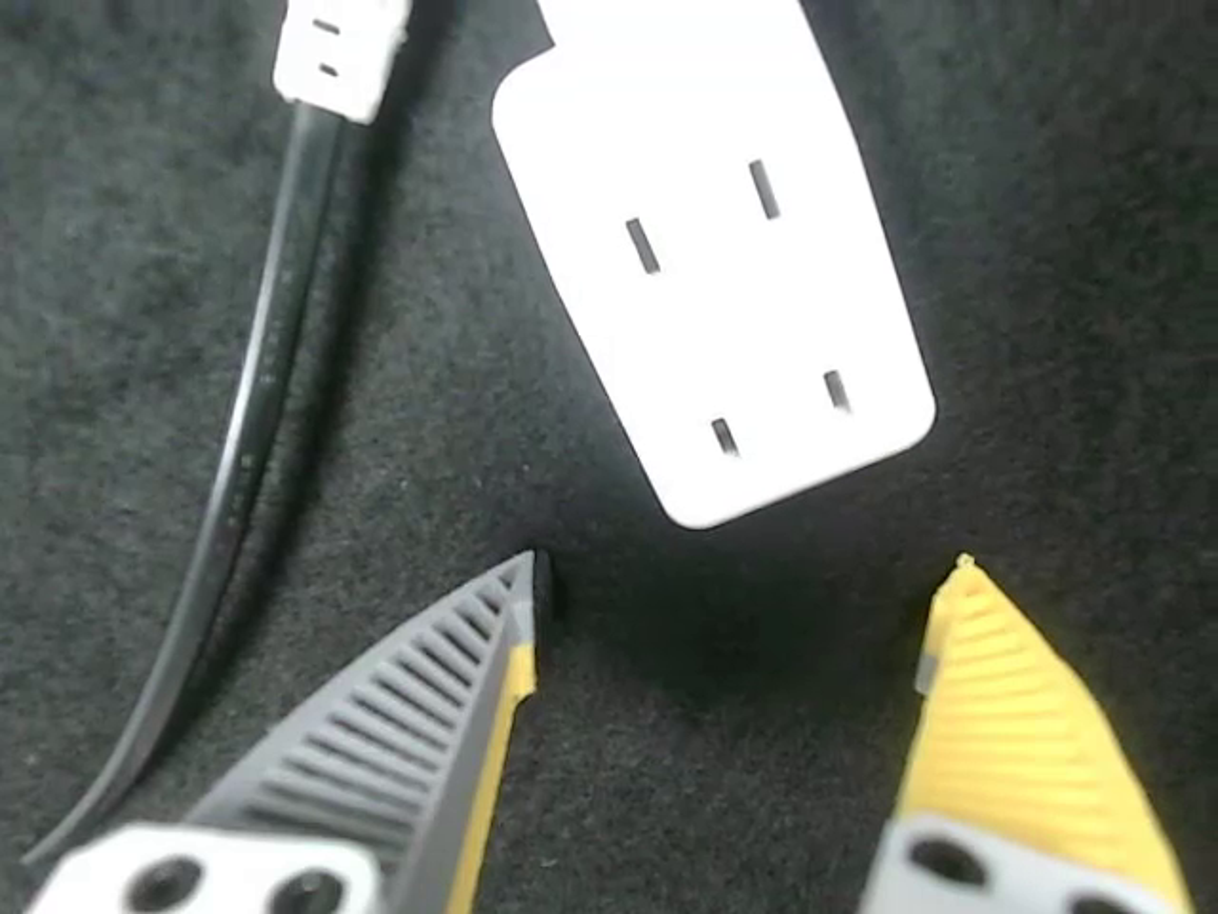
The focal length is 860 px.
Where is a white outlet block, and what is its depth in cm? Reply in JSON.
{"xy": [714, 248], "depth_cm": 8.0}
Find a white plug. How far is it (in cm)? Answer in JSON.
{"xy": [339, 42], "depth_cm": 8.2}
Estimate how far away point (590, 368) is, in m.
0.105
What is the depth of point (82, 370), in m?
0.105
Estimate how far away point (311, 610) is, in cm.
11.8
